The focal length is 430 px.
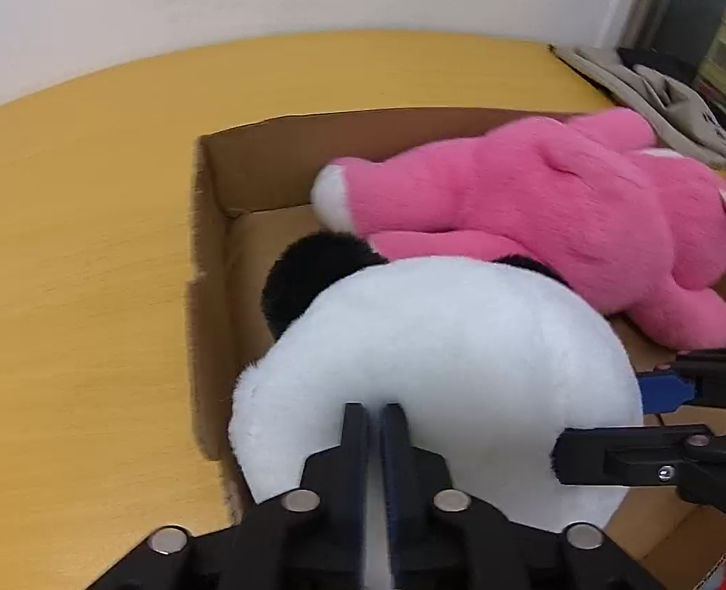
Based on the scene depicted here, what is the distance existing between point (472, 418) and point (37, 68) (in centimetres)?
75.1

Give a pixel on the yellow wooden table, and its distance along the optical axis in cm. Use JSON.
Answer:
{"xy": [49, 276], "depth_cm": 26.5}

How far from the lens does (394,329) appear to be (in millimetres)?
130

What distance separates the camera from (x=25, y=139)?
0.36m

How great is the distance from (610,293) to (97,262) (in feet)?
1.18

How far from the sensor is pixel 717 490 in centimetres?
8.6

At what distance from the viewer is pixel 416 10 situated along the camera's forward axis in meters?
0.64

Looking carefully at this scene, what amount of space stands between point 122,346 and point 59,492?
4.06 inches

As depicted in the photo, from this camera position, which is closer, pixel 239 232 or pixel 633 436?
pixel 633 436

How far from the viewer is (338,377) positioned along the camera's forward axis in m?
0.13

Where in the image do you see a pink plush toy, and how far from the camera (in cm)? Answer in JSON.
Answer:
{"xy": [550, 214], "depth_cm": 22.9}

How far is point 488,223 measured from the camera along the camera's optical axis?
252 mm

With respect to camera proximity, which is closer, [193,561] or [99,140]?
[193,561]

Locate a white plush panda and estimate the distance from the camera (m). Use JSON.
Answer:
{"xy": [431, 353], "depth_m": 0.128}

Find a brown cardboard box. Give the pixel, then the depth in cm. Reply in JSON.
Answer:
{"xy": [237, 186], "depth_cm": 28.8}

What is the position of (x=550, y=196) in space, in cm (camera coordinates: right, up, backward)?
(10.8, 5.7, -22.8)

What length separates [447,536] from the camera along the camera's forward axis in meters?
0.08

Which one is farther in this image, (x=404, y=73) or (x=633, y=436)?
(x=404, y=73)

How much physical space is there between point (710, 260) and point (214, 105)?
0.49 metres

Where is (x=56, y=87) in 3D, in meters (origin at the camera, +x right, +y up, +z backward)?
(-0.427, 0.288, -0.436)

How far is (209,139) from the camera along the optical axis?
0.25 meters

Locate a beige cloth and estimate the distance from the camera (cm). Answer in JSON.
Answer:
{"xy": [675, 109], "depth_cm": 52.7}
